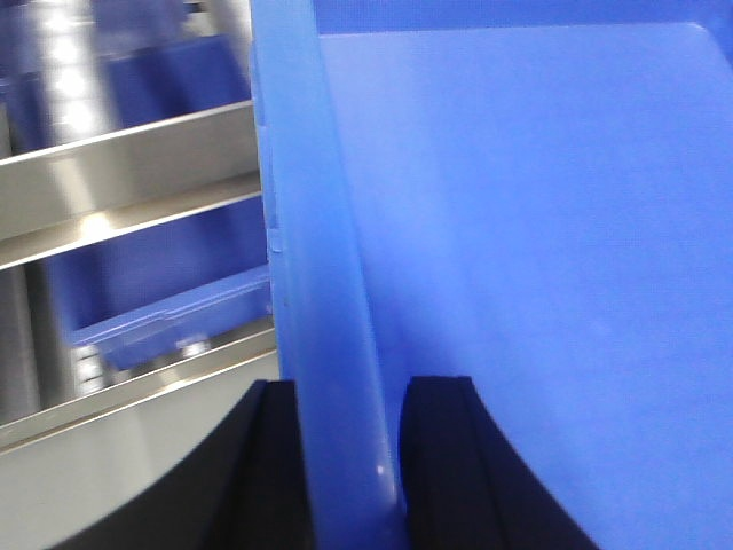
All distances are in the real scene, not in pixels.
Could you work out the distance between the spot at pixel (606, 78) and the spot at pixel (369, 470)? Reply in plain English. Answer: Around 33 cm.
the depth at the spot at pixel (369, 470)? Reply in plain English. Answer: It's 9 cm away.
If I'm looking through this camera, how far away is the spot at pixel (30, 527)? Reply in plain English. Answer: I'd say 97 cm.
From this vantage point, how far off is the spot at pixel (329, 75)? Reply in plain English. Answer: Roughly 31 cm from the viewpoint.
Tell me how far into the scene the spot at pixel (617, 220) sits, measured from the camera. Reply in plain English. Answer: Somewhere near 30 cm.
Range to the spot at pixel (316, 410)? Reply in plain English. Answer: Depth: 10 cm.
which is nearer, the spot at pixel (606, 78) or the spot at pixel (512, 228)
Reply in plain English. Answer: Closer: the spot at pixel (512, 228)
